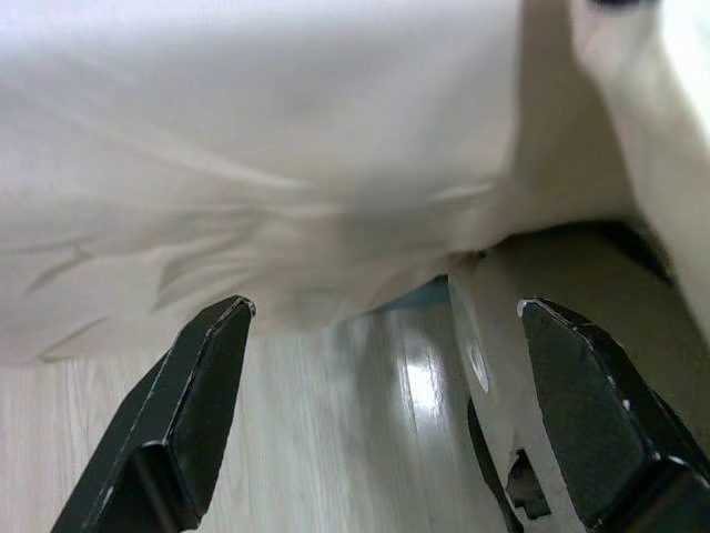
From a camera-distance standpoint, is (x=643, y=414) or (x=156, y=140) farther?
(x=156, y=140)

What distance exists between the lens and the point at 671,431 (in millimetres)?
68

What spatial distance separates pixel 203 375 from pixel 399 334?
0.455 metres

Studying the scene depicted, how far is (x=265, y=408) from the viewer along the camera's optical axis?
518 millimetres

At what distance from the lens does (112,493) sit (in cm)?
6.1

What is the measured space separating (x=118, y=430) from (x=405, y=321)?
467 millimetres

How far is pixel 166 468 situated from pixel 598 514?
7.0 cm

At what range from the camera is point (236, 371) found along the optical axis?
0.096 meters

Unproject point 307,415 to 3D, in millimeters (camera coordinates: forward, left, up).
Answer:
(513, 57, -172)

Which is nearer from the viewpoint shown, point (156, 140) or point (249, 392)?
point (156, 140)

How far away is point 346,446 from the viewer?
1.645ft

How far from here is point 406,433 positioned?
498 mm

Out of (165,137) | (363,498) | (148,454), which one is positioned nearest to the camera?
(148,454)

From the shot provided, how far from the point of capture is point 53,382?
0.564 meters

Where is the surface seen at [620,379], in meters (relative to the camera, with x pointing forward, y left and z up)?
(0.077, -0.045, -0.020)

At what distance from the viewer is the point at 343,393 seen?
51.4 cm

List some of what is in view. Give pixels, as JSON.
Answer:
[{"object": "hanging blanket", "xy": [277, 167]}]

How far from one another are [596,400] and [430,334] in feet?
1.455
